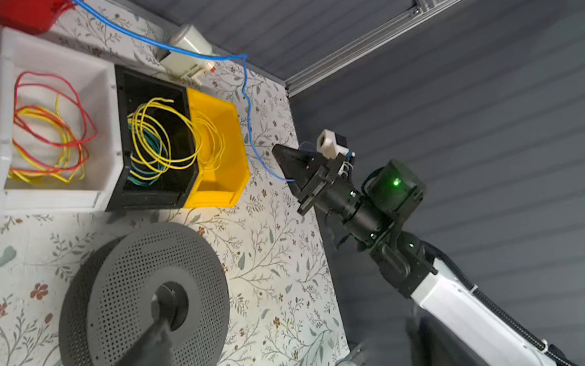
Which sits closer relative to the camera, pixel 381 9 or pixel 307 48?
pixel 381 9

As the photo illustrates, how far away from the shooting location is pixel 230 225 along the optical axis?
2.153ft

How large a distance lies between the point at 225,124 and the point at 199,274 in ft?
0.906

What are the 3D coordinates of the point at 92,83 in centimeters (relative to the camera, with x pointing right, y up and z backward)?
(-27.0, 12.7, -44.1)

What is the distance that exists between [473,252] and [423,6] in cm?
57.6

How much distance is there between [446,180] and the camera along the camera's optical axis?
2.697 feet

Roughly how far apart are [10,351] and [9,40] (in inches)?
11.84

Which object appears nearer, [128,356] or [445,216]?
[128,356]

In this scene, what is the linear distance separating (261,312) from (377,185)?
33.6cm

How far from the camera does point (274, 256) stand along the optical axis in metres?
0.740

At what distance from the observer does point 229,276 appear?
62.2 cm

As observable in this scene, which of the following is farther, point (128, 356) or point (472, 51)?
point (472, 51)

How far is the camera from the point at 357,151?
0.955 metres

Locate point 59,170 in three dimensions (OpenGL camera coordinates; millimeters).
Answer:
(-271, 15, -389)

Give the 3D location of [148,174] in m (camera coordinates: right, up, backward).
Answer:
(-0.209, 0.014, -0.488)

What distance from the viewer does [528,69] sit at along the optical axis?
730mm

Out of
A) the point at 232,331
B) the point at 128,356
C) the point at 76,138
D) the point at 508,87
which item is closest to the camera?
the point at 128,356

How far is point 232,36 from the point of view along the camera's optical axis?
0.798 metres

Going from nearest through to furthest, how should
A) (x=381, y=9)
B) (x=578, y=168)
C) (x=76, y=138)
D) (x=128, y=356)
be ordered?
(x=128, y=356) < (x=76, y=138) < (x=578, y=168) < (x=381, y=9)

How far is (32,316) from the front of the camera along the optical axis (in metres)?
0.375

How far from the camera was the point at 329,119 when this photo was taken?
1009mm

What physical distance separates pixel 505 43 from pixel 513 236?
16.19 inches

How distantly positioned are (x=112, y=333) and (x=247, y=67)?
2.196 feet
